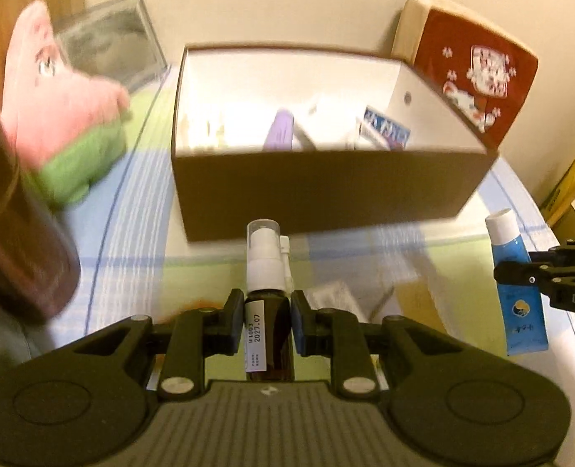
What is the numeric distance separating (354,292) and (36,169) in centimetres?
34.7

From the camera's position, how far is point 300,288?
0.30m

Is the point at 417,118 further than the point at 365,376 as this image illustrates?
Yes

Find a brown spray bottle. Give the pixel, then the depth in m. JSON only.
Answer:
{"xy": [267, 315], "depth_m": 0.134}

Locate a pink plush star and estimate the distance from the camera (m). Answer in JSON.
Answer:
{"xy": [57, 94], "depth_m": 0.227}

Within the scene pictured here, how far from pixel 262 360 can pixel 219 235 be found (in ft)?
0.63

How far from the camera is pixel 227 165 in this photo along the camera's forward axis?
0.744ft

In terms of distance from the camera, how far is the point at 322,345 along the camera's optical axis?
0.10m

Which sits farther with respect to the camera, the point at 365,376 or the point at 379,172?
the point at 379,172

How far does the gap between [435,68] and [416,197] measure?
271 millimetres

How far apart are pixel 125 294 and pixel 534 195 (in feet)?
5.61

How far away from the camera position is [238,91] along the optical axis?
0.42 metres

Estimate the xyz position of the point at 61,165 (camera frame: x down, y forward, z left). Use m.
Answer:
(-0.067, 0.250, 0.230)

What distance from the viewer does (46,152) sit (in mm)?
232

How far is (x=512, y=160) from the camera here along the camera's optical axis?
0.97 meters

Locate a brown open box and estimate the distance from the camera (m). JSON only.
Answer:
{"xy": [331, 190], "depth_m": 0.276}

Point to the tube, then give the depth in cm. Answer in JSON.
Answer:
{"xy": [517, 291], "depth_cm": 19.9}

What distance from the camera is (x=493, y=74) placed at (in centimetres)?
38.9

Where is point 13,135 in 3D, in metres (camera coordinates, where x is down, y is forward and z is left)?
(-0.094, 0.203, 0.267)

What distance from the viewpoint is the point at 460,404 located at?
50 mm

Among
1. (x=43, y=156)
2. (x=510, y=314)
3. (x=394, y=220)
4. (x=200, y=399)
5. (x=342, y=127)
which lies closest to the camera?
(x=200, y=399)
